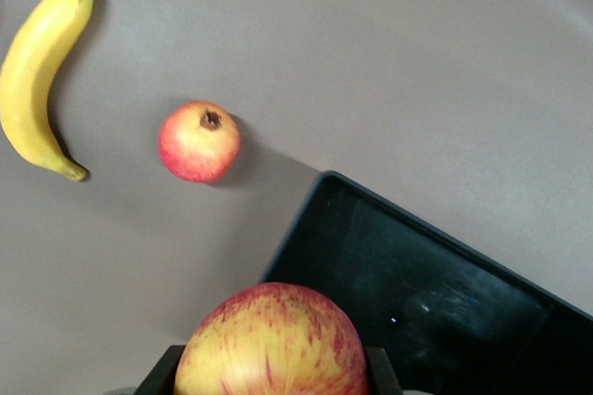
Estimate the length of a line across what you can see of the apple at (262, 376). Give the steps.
True size ≈ 6.2 cm
Opposite edges: (175, 376), (367, 376)
Apparent size = 367 - 175 = 192 px
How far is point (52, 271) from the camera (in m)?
0.470
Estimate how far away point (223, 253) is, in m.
0.463
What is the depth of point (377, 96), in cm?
42.4
